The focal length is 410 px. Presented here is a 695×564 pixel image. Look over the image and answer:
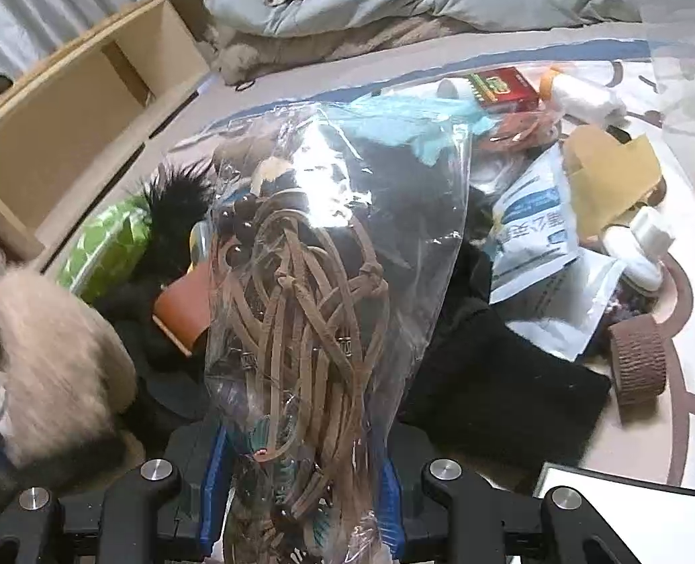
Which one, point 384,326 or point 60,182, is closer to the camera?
point 384,326

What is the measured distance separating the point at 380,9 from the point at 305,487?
0.779m

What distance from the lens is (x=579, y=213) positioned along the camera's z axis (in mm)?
231

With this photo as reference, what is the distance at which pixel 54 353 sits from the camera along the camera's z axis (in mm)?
120

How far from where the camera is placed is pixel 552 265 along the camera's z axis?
19.6 cm

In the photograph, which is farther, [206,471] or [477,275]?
[477,275]

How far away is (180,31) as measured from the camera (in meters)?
0.872

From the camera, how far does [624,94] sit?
327mm

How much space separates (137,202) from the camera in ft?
1.155

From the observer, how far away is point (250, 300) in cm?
9.0

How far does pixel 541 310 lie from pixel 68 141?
106.4 cm

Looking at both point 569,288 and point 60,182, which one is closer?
point 569,288

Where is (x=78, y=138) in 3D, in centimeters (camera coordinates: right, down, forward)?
(-67.1, -37.3, 84.6)

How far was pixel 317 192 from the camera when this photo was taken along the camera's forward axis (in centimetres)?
9.4

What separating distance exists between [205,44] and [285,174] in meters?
1.170

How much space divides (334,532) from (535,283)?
0.168 metres

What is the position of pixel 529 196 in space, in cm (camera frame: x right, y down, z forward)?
(10.9, -5.0, 22.8)

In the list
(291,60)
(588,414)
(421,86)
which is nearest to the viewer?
(588,414)

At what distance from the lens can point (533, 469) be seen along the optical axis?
0.161 m

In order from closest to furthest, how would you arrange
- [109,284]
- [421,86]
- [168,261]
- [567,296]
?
[567,296], [109,284], [168,261], [421,86]

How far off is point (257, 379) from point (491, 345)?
150mm

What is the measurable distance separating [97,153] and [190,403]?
953mm

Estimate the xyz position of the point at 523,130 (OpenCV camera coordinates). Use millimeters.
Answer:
(141, -118, 292)
